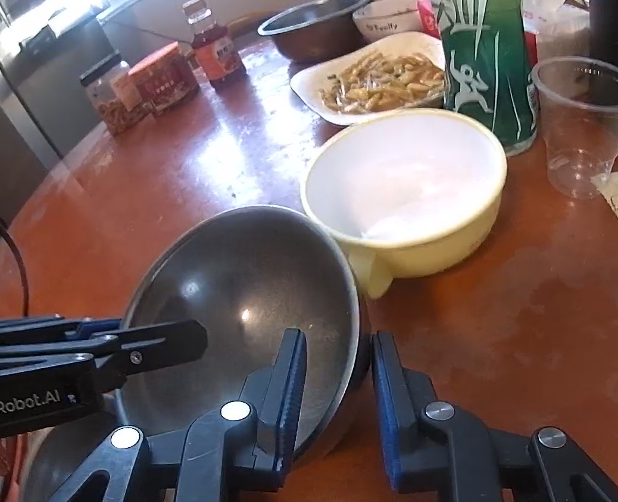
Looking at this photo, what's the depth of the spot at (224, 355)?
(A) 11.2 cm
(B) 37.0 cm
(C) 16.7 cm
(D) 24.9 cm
C

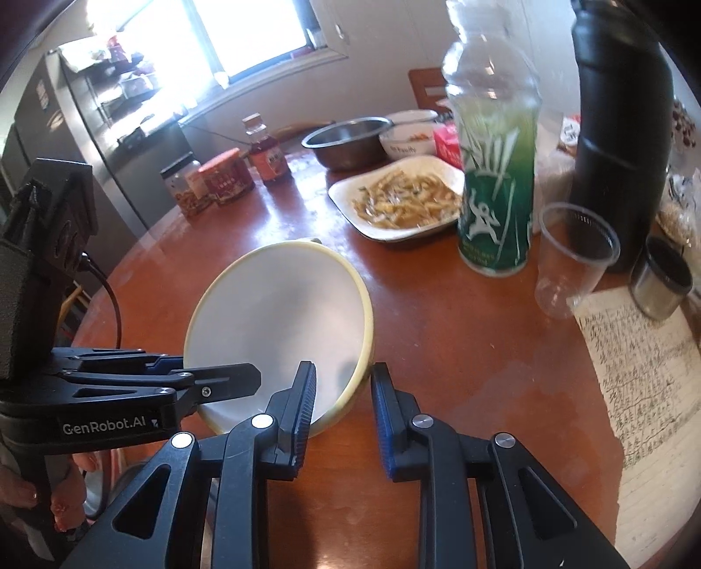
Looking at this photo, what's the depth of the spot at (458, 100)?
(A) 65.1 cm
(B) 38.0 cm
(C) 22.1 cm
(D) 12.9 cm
D

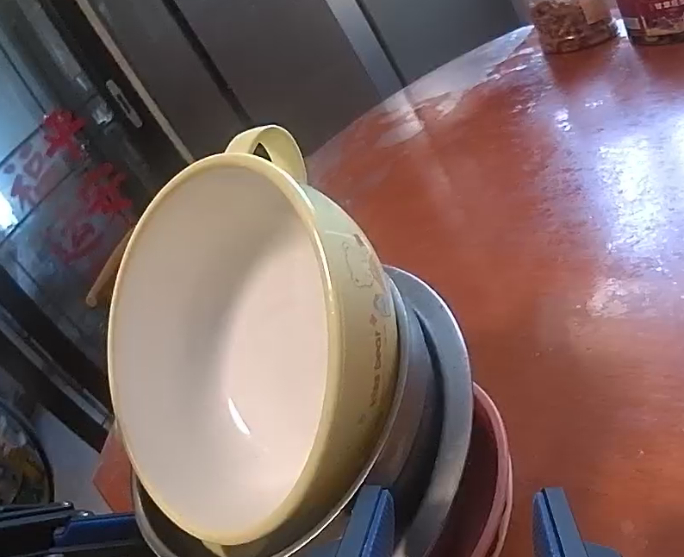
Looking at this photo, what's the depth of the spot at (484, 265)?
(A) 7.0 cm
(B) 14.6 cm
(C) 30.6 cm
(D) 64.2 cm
C

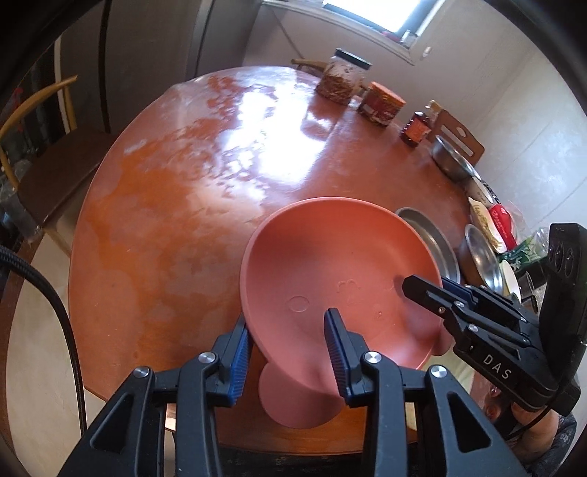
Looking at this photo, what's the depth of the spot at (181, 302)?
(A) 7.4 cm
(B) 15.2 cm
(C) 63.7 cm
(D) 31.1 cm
B

